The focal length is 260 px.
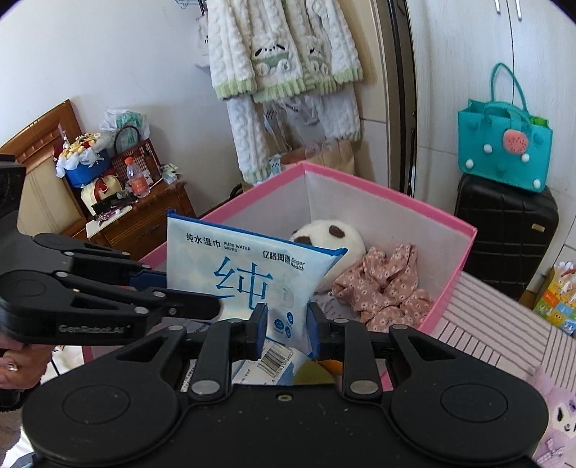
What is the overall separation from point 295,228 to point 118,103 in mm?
1205

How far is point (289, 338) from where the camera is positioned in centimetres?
15.2

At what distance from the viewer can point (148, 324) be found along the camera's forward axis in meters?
0.12

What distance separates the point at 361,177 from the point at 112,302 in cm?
133.6

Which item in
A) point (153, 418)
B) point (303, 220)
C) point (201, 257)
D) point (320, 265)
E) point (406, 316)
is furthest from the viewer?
point (303, 220)

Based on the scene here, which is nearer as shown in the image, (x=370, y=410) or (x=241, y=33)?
(x=370, y=410)

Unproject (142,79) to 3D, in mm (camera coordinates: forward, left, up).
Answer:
(964, 679, 822)

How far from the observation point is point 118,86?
2.978 ft

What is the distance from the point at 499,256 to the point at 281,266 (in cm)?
84.5

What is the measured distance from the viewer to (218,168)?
1.46 meters

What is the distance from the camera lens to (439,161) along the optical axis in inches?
33.08

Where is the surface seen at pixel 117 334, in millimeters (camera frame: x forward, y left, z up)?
(107, 80, -41)

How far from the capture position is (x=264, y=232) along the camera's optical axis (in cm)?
30.2

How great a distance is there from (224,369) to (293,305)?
8.8cm

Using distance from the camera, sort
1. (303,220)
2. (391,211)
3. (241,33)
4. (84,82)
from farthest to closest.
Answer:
(84,82) > (241,33) > (303,220) > (391,211)

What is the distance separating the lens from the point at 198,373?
0.06 metres

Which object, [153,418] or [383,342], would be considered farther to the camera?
[383,342]

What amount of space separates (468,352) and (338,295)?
149mm

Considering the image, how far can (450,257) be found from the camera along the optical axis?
20.2cm

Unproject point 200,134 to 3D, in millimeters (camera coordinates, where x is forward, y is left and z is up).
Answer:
(1306, 449, 623)

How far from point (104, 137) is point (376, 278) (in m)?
1.15

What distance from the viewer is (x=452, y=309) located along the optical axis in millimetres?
242

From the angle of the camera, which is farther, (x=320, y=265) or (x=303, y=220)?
(x=303, y=220)
